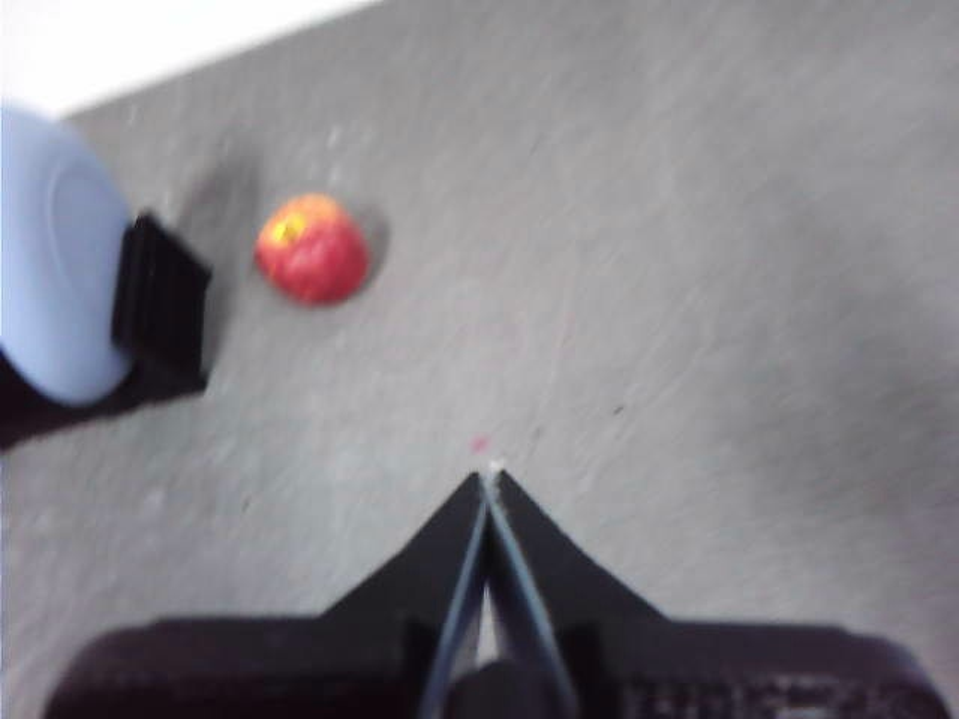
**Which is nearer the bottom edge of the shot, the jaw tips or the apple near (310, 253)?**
The jaw tips.

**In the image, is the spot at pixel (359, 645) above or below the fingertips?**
Below.

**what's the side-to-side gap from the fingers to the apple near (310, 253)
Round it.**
12 centimetres left.

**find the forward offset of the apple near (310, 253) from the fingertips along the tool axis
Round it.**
34 centimetres.

